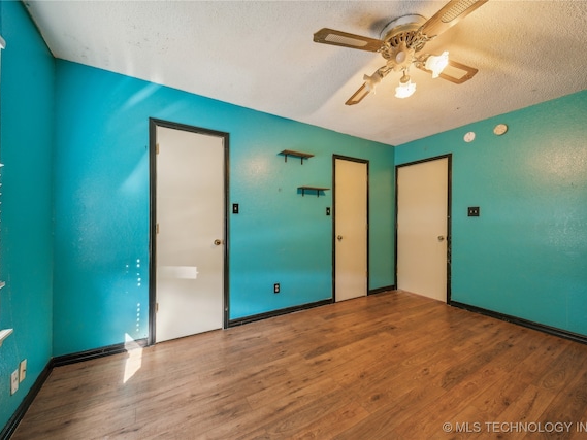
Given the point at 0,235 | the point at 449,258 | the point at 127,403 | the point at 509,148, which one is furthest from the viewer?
the point at 449,258

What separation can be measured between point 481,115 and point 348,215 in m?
2.06

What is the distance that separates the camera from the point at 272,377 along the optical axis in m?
1.76

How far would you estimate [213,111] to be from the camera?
252 centimetres

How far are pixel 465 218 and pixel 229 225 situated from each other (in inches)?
121

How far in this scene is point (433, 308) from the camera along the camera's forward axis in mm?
3063

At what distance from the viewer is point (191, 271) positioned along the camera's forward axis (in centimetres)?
242

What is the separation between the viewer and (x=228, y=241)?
102 inches

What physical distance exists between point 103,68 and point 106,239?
1489mm

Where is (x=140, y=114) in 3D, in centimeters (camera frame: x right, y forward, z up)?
(-142, 222, 99)

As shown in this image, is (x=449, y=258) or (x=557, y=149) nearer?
(x=557, y=149)

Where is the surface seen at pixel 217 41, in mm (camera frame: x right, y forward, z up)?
(-548, 1696, 1296)

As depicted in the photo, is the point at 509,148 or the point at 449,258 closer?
the point at 509,148

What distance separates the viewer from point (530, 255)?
249 centimetres

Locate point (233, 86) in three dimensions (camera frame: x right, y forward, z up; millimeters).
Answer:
(-570, 2253, 1297)

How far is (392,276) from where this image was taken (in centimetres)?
394

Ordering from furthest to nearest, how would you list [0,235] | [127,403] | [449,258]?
[449,258] > [127,403] > [0,235]

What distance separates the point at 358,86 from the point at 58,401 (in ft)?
11.0

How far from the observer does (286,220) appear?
2.97m

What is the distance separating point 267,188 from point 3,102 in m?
1.99

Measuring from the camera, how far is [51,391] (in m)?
1.67

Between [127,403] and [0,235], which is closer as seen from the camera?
[0,235]

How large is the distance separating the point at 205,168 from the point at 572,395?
3.46m
